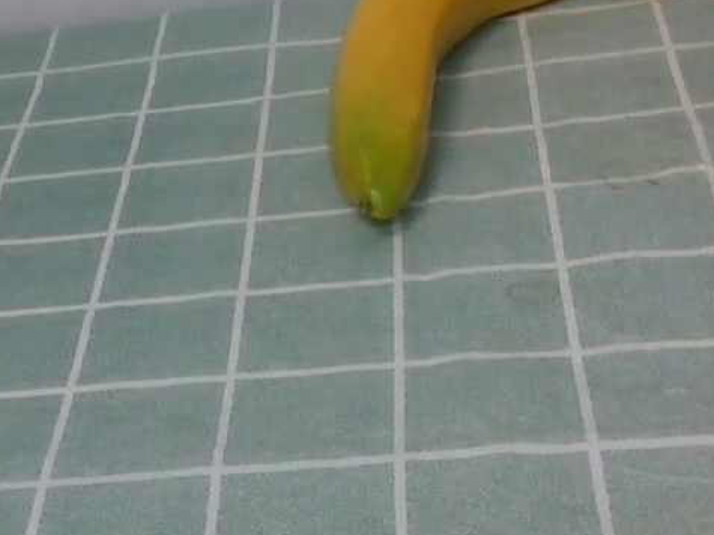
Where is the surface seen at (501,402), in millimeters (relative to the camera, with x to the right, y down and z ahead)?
(37, 35, 360)

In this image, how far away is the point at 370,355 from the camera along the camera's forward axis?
37.9cm

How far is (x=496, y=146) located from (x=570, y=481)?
5.99 inches

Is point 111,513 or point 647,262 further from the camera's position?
point 647,262

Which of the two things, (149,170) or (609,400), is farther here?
(149,170)

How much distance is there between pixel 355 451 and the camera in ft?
1.148

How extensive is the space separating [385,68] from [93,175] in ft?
0.363

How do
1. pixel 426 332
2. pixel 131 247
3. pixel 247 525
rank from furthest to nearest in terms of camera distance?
pixel 131 247 > pixel 426 332 > pixel 247 525

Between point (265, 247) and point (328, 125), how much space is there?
0.045 meters

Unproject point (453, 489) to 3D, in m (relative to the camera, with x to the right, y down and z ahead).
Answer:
(0.024, 0.055, 0.336)

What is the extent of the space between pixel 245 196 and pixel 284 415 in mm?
110

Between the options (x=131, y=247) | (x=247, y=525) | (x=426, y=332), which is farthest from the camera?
(x=131, y=247)

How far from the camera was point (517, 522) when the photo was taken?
32.6 cm

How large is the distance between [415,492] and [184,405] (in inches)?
2.88

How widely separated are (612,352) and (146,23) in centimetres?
27.6

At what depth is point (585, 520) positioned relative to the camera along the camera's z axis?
1.063 ft

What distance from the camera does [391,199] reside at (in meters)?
0.422

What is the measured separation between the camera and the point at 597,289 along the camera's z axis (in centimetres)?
39.3

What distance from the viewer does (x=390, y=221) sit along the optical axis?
0.429m

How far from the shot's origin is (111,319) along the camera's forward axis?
40.6 centimetres

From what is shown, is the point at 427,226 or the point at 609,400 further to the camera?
the point at 427,226

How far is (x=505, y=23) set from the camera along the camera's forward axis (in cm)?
52.1

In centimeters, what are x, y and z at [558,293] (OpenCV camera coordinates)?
(5.6, 0.8, 39.2)
